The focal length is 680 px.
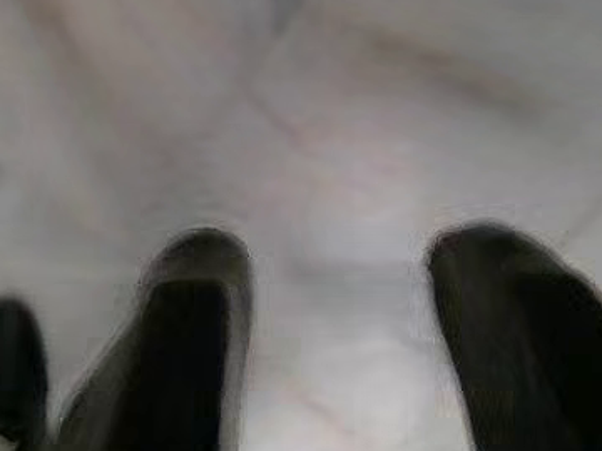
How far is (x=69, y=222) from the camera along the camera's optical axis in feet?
2.113

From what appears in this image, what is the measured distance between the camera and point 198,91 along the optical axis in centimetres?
64.5

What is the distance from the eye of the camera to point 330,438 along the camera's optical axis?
0.647 metres

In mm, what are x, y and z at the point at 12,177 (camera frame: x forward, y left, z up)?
(643, 284, 47)

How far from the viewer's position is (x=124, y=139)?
64.5cm

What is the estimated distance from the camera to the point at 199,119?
64.6cm

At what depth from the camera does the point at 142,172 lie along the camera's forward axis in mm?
645

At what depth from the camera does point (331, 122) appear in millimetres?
645

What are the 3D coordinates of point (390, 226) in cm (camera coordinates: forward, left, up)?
(64.6, -8.3, 0.0)

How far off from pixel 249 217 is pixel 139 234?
4.25 inches

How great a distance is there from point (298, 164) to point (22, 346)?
0.295 metres

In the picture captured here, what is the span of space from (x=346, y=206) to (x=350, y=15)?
0.182 metres

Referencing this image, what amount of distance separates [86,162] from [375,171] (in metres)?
0.279

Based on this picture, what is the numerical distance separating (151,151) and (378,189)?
0.221m

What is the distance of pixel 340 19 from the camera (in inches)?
25.39

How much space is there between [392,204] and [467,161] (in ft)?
0.265

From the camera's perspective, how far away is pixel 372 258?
0.646 metres

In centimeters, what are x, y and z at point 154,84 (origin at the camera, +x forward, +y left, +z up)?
(64.5, 14.3, 13.8)
